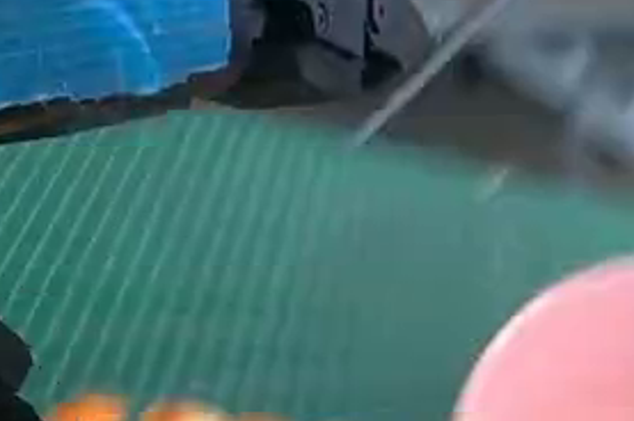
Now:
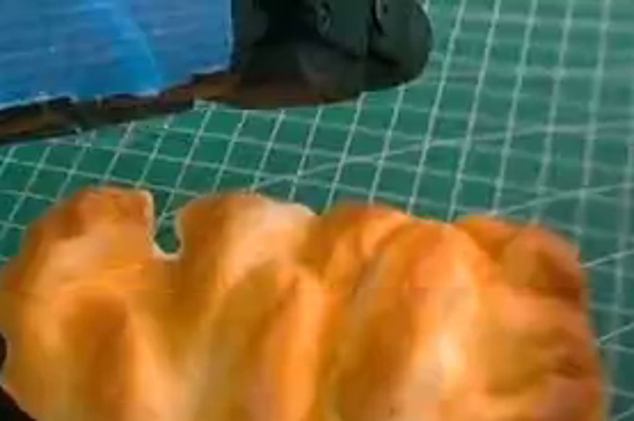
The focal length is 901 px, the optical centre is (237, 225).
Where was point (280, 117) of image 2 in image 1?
[182, 352]
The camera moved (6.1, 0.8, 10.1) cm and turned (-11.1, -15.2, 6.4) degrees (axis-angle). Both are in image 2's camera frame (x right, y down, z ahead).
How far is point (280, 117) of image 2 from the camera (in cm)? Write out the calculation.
Same point in image 1: (182, 352)
Lens distortion: small
Corrected for the turn = (182, 352) rotated by (11.1, 15.2, -6.4) degrees = (428, 169)
Disparity in x = 428 - 280 = 148 px
Pixels from centre = 428 - 237 = 191 px
Depth = (focal length · move right - pixels from centre · move ahead) / disparity = (901 · 6.1 - 191 · 10.1) / 148 = (5496.1 - 1929.1) / 148 = 3567 / 148 = 24.1 cm
